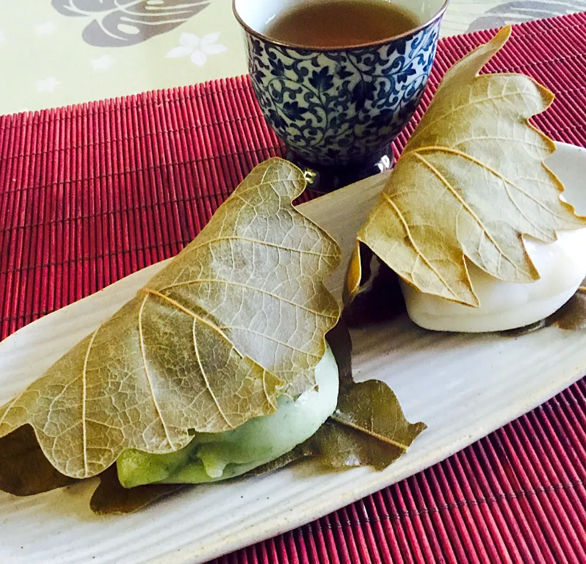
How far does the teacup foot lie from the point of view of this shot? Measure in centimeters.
34.4 cm

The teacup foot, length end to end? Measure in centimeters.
4.1 cm

